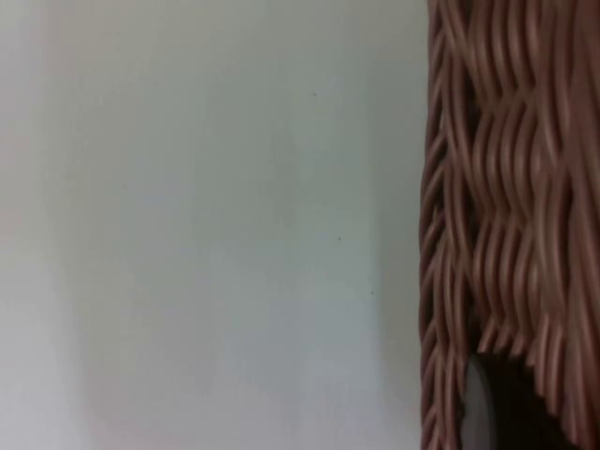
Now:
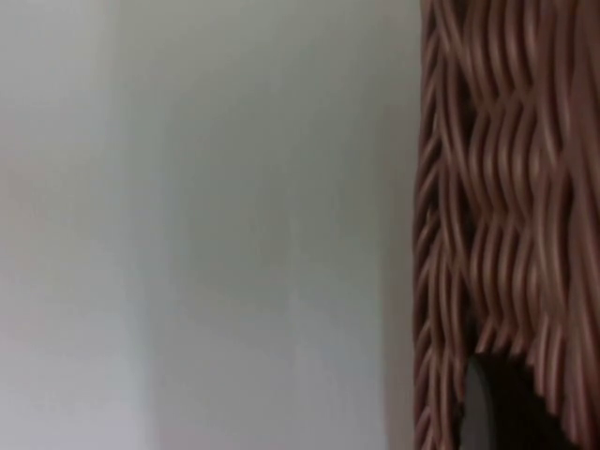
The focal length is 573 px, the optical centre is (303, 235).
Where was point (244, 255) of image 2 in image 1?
[194, 96]
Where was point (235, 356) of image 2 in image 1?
[187, 179]
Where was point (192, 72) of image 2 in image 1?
out of view
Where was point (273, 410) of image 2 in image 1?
[218, 228]
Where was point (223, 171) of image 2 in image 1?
[177, 22]
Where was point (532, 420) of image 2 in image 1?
on the gripper
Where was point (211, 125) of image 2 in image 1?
out of view
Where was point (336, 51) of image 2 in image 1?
out of view
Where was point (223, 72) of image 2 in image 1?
out of view
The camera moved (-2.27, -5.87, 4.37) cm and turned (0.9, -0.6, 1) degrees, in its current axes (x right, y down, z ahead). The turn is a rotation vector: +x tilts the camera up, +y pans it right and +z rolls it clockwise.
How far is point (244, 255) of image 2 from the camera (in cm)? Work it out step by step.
In image 1: (194, 96)
Lens distortion: small
Corrected for the turn = (194, 96) rotated by (-0.9, 0.6, -1) degrees = (198, 108)
Shift in y = 108 − 255 = -147 px
Pixels from centre = 108 − 235 = -127 px
Depth = (focal length × move down − pixels from centre × move ahead) ÷ shift = (573 × (-5.87) − (-127) × 4.37) ÷ (-147) = (-3363.51 − (-554.99)) ÷ (-147) = -2808.52 ÷ (-147) = 19.1 cm
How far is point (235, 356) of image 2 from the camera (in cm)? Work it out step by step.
In image 1: (187, 179)
Lens distortion: small
Corrected for the turn = (187, 179) rotated by (-0.9, 0.6, -1) degrees = (193, 190)
Shift in y = 190 − 356 = -166 px
Pixels from centre = 190 − 235 = -45 px
Depth = (focal length × move down − pixels from centre × move ahead) ÷ shift = (573 × (-5.87) − (-45) × 4.37) ÷ (-166) = (-3363.51 − (-196.65)) ÷ (-166) = -3166.86 ÷ (-166) = 19.1 cm
